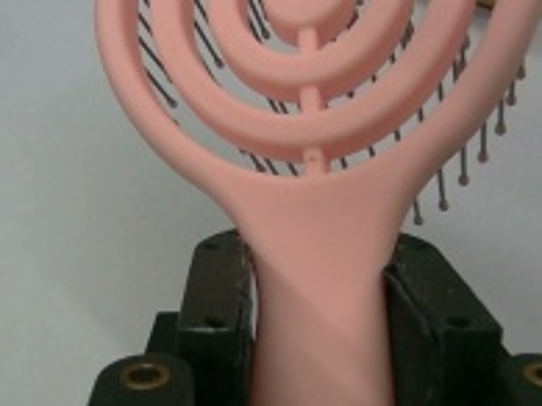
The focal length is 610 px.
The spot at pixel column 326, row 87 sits 80 mm from the camera.
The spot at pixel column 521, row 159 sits 215 mm from the camera.
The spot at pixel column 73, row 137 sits 242 mm from the camera.
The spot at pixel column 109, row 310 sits 195 mm from the camera.
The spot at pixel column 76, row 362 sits 185 mm from the camera.
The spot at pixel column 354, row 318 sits 72 mm from the camera.
